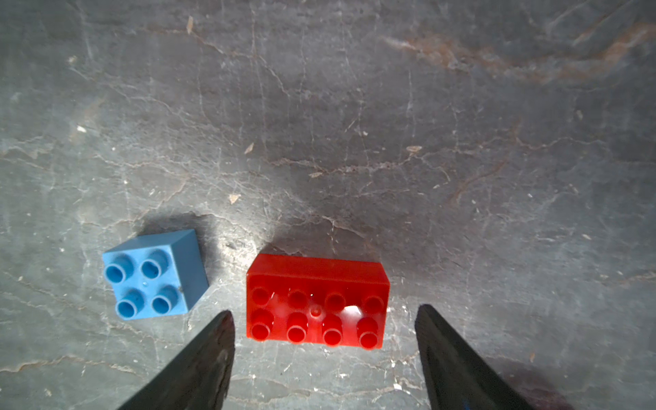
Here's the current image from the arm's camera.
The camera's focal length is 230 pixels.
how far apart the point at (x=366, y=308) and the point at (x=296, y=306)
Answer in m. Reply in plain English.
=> Measured in 3D, the distance from the point at (x=366, y=308) to the point at (x=296, y=306) is 0.031 m.
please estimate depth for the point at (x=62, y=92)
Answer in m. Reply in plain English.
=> The point at (x=62, y=92) is at a depth of 0.105 m.
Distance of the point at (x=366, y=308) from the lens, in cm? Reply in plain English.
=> In this image, the depth of the point at (x=366, y=308) is roughly 10.1 cm.
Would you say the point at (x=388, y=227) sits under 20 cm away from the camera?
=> Yep.
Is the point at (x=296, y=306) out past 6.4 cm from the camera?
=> Yep.
